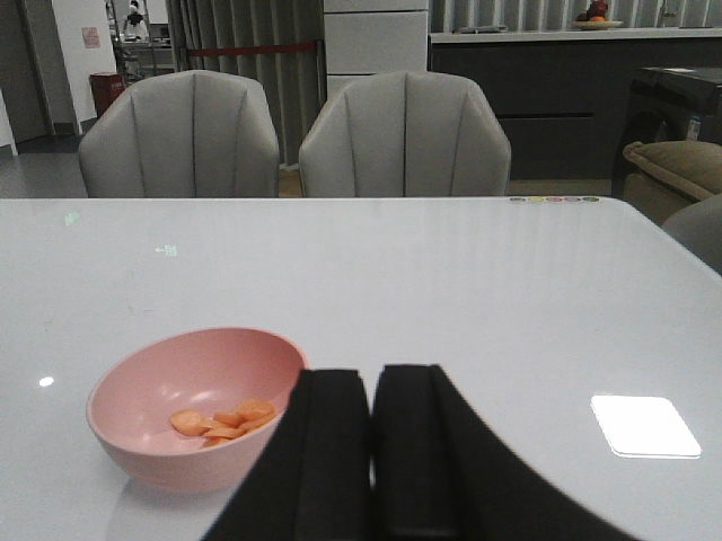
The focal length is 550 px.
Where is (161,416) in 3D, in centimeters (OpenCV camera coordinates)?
(-13.3, 10.8, 37.8)

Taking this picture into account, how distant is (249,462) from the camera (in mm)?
310

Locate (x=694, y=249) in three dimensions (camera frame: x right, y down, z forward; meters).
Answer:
(0.411, -0.009, 0.685)

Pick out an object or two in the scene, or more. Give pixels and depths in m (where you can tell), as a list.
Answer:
- slices [223,419]: 0.371 m
- bowl [146,450]

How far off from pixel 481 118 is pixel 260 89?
53.0 centimetres

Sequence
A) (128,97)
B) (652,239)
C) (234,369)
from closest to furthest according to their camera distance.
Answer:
(234,369), (652,239), (128,97)

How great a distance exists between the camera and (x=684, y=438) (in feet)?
1.236

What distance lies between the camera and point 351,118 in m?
1.260

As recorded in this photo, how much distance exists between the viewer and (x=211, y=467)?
297 millimetres

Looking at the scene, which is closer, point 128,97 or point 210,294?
point 210,294

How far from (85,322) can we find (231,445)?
0.326m

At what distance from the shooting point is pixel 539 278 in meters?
0.612

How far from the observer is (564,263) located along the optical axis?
2.126 feet

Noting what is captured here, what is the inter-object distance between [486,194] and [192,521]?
0.978 metres

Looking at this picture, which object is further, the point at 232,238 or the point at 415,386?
the point at 232,238

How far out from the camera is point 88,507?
335 mm

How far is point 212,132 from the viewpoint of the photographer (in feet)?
4.348

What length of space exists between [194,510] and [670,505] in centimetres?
27.9
